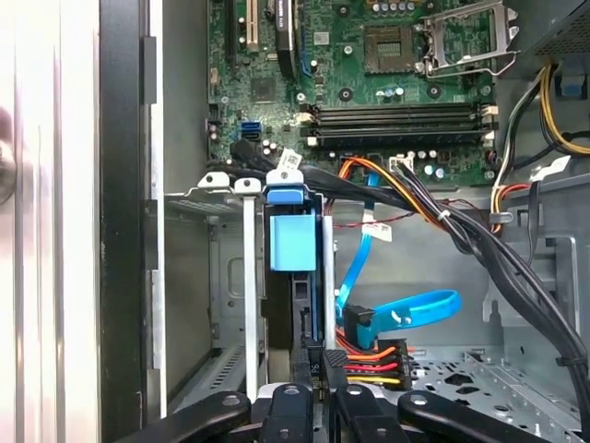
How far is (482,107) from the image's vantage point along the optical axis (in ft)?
0.974

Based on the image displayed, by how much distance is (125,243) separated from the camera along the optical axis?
160 millimetres

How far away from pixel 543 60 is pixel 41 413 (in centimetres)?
53.5

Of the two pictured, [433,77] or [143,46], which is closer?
[143,46]

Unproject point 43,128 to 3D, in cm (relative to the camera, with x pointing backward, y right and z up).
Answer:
(-35.0, -24.1, 9.4)

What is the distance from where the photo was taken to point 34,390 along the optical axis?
0.342 metres

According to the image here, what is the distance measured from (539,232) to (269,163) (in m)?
0.190

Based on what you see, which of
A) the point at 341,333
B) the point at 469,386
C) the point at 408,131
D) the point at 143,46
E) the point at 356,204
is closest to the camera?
the point at 143,46

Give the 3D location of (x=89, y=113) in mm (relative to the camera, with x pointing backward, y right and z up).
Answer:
(-348, -195, 108)

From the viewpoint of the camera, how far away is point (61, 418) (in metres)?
0.340

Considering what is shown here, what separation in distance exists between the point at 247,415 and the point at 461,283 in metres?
0.273

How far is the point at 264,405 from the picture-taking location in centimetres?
10.8

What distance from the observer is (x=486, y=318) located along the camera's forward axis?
0.260m

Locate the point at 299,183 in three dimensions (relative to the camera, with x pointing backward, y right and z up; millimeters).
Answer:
(-172, 3, 20)

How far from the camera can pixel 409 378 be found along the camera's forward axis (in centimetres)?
17.1

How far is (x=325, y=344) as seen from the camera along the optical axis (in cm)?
18.0

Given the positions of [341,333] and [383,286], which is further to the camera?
[383,286]

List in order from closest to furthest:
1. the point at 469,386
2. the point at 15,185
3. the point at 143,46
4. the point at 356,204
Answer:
1. the point at 143,46
2. the point at 469,386
3. the point at 356,204
4. the point at 15,185

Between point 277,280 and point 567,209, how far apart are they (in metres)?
0.184

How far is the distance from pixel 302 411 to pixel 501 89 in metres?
0.328

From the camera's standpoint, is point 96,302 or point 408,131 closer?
point 408,131

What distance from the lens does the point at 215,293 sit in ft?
1.080

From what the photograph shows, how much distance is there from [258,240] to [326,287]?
0.041 m
